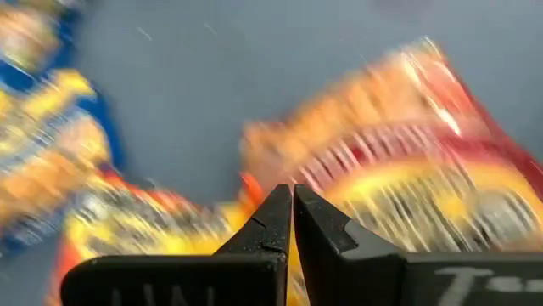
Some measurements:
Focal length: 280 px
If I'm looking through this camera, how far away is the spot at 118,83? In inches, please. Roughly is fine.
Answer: Looks like 9 inches.
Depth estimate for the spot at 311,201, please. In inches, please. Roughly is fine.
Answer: I'd say 3 inches.
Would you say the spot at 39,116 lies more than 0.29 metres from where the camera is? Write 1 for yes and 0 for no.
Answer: 0
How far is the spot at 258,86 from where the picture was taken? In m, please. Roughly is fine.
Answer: Approximately 0.20 metres.
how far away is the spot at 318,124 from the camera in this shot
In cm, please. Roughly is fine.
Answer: Looks like 14 centimetres.
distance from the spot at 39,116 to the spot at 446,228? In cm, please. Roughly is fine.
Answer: My estimate is 26 centimetres.
